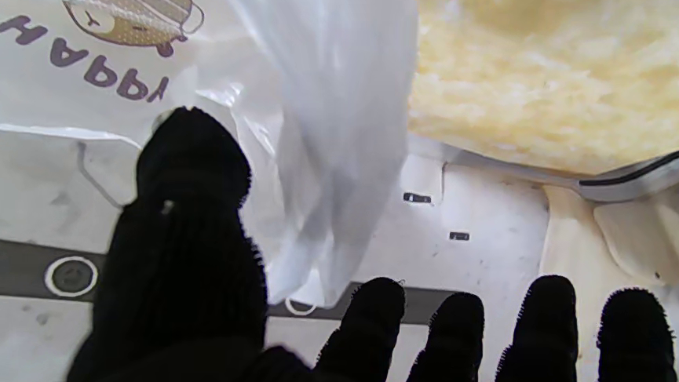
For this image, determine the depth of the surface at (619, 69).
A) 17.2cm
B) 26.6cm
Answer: B)
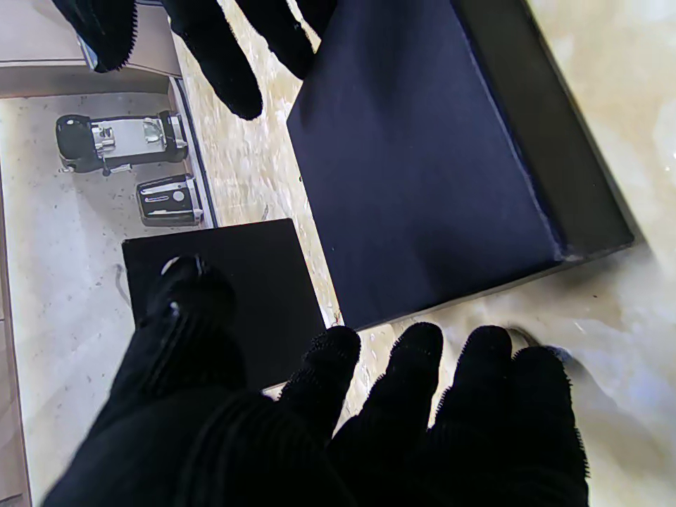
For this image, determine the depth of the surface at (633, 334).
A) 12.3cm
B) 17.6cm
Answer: A)
